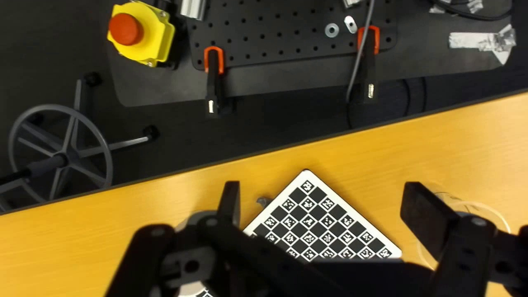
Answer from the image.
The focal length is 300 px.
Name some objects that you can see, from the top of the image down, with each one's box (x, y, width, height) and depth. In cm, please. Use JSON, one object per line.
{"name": "black perforated metal plate", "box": [187, 0, 211, 70], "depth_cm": 45.0}
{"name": "yellow emergency stop button", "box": [107, 1, 68, 66], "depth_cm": 41.8}
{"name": "small oval metal plate", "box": [344, 16, 14, 18], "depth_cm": 42.4}
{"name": "small oval metal plate", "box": [325, 23, 14, 15], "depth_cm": 43.4}
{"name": "silver tape", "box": [449, 24, 67, 41], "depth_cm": 41.7}
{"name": "orange and black clamp", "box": [357, 26, 23, 78], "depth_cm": 41.5}
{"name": "orange and black clamp", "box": [204, 46, 30, 72], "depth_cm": 45.3}
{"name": "checkered calibration board", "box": [244, 170, 157, 92], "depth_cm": 44.6}
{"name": "small dark gray object", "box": [256, 197, 16, 12], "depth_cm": 45.7}

